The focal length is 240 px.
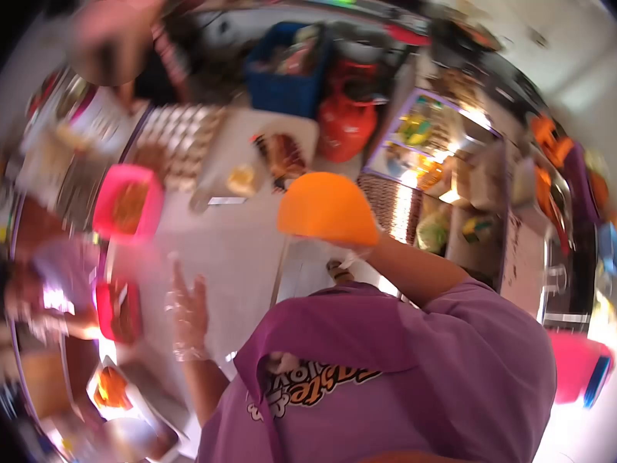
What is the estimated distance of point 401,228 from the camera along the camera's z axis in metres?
1.357

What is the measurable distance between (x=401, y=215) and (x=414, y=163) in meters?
0.338

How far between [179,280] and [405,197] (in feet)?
4.483

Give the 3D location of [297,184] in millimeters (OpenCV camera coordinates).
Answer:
(-18, -77, 381)

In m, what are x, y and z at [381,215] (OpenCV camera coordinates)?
(0.438, -0.099, 1.372)

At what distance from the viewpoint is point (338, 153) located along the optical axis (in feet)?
4.075

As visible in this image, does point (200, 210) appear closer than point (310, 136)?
Yes

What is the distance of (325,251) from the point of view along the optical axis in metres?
1.291

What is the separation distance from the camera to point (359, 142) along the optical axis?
1136mm

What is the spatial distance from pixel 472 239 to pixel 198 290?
1005 mm

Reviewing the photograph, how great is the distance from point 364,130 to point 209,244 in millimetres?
878

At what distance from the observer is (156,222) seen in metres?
0.564

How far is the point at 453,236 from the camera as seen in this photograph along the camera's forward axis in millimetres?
937

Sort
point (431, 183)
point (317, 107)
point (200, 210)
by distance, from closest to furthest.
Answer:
1. point (200, 210)
2. point (317, 107)
3. point (431, 183)

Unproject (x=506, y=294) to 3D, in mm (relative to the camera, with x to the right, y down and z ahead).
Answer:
(617, 195, 528)

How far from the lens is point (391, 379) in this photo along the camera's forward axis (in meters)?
0.163

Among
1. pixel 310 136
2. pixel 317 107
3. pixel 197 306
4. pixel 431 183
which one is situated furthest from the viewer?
pixel 431 183

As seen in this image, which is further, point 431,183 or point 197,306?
point 431,183

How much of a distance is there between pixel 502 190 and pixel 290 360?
1008mm

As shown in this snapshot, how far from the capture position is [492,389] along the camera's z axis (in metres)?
0.104

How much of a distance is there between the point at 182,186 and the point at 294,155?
32.7cm

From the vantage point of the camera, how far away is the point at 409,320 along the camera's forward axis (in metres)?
0.212
